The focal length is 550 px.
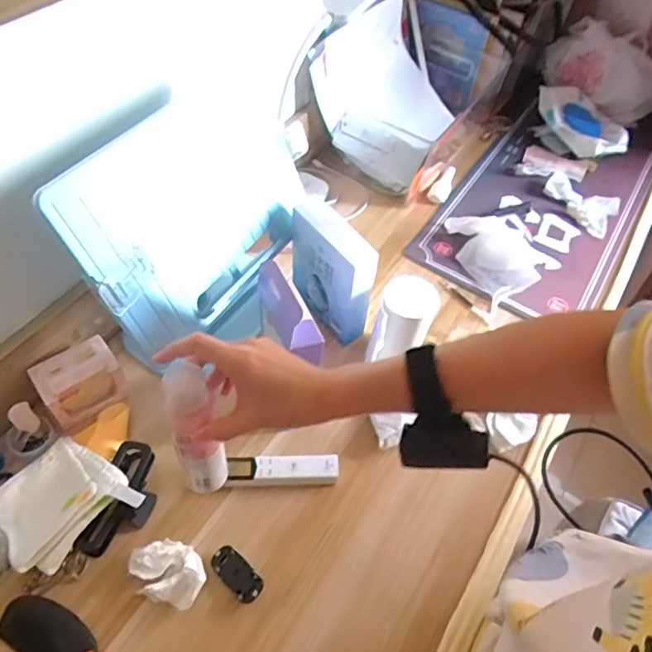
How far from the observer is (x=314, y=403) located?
427mm

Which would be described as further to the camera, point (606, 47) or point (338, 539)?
point (606, 47)

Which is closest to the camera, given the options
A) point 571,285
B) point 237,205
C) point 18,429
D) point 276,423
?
point 276,423

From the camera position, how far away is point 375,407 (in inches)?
16.77

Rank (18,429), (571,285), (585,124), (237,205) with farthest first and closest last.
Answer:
(585,124)
(571,285)
(237,205)
(18,429)

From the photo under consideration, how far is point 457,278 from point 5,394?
25.57 inches

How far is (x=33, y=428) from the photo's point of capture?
634 millimetres

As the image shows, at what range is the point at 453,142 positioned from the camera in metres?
1.055

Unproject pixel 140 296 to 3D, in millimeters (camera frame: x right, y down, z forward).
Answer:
(-194, -31, 572)

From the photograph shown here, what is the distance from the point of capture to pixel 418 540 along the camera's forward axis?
61.3 cm

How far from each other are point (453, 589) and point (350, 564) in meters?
0.112

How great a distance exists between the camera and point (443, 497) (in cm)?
62.2

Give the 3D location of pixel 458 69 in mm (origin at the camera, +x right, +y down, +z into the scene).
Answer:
(270, -523, 1114)

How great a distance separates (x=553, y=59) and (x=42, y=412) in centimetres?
114.3

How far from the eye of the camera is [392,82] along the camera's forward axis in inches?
41.01

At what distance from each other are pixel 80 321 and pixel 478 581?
57.7 centimetres

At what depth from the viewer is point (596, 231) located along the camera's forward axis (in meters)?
0.967

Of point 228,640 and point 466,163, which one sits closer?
point 228,640

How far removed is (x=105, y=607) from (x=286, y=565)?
7.45 inches

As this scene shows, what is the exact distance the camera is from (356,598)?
58.9cm

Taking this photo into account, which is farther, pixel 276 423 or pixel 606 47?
pixel 606 47

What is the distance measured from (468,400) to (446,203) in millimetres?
642

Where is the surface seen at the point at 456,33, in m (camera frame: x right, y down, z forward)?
(0.250, -0.560, 1.048)
